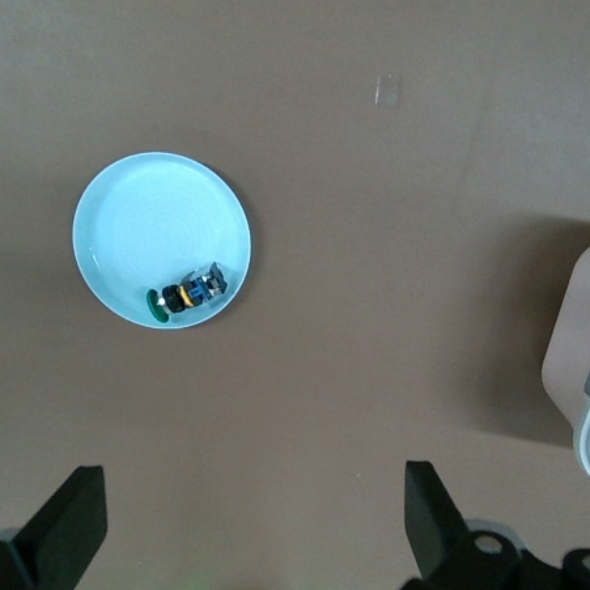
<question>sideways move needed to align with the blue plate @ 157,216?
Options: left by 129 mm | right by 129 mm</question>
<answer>left by 129 mm</answer>
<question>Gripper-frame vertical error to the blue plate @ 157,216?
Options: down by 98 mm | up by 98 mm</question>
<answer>up by 98 mm</answer>
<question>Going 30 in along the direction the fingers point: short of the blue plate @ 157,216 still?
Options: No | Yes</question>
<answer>No</answer>
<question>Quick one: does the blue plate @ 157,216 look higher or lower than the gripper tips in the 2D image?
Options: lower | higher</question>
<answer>higher</answer>
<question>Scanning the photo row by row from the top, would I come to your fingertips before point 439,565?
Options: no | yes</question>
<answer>yes</answer>
